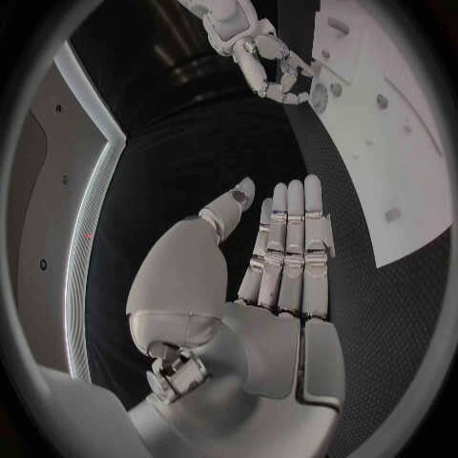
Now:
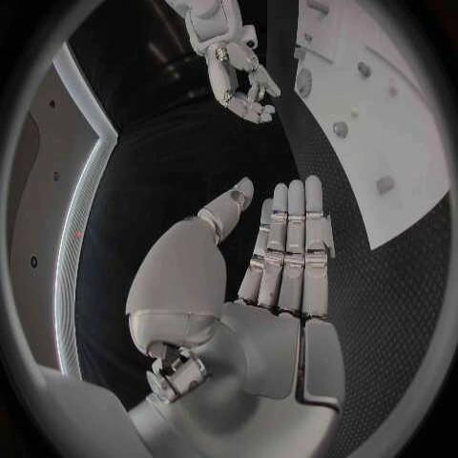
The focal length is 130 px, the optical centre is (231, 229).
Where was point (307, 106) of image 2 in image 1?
[322, 122]
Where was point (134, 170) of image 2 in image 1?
[142, 172]
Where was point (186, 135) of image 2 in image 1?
[194, 139]
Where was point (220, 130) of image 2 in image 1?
[229, 134]
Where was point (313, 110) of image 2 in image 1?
[327, 127]
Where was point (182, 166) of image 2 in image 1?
[191, 170]
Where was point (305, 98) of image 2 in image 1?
[320, 114]
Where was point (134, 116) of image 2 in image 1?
[141, 118]
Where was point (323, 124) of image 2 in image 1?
[338, 143]
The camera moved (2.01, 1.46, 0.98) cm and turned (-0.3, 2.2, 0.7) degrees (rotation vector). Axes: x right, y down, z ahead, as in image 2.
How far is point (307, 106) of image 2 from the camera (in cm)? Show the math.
Match in image 1: (322, 122)
Lens distortion: too large to triangulate
Estimated depth ≈ 16.0 cm
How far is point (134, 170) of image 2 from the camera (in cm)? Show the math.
Match in image 1: (142, 172)
Lens distortion: too large to triangulate
Estimated depth ≈ 80.0 cm
